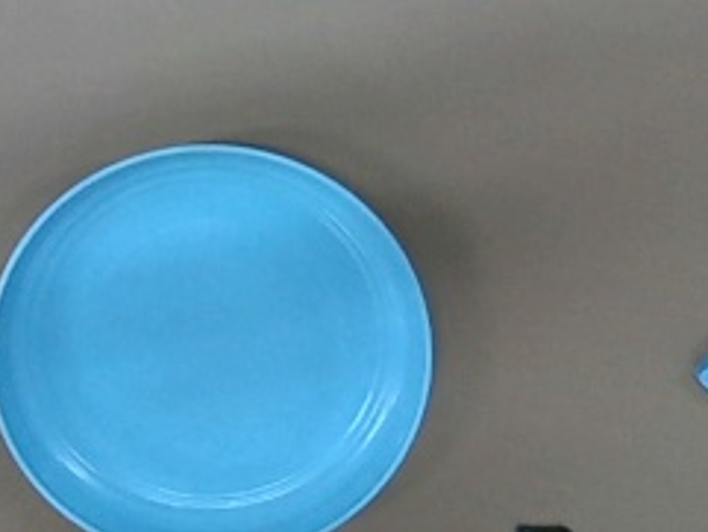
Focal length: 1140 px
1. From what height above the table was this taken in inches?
19.8 inches
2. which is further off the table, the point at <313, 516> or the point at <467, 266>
the point at <313, 516>
